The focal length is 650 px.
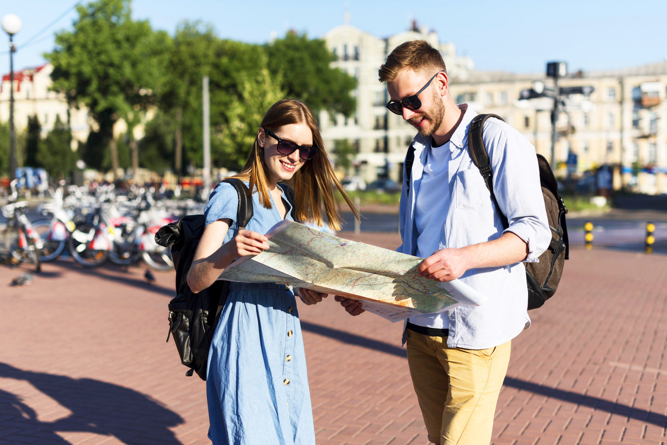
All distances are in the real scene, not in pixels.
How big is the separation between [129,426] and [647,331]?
5370mm

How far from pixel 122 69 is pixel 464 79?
42.9 metres

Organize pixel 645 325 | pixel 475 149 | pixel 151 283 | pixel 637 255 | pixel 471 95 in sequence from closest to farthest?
pixel 475 149 < pixel 645 325 < pixel 151 283 < pixel 637 255 < pixel 471 95

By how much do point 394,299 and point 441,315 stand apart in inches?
8.9

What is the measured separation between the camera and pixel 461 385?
2182 millimetres

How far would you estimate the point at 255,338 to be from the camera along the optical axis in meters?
2.24

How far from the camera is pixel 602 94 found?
68312 mm

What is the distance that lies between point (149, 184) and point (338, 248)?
24775 mm

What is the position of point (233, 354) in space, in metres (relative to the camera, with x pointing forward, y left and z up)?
(2.21, 0.34, -0.45)

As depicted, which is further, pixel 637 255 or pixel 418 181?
pixel 637 255

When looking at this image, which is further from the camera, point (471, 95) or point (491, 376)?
point (471, 95)

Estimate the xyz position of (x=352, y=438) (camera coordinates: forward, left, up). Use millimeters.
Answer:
(3854, -113, -1288)

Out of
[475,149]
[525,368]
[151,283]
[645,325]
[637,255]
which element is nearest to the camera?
[475,149]

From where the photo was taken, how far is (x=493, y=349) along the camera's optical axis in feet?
7.13

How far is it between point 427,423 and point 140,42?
43328 millimetres

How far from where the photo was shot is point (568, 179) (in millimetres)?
33906

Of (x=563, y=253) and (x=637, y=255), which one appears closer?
(x=563, y=253)

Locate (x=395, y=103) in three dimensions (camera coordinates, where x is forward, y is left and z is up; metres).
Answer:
(2.26, -0.22, 0.42)

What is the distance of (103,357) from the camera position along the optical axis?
566 cm

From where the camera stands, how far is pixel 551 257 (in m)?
2.29

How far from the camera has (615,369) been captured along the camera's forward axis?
538cm

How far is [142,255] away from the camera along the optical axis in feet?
34.2

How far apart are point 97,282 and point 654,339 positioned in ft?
25.0
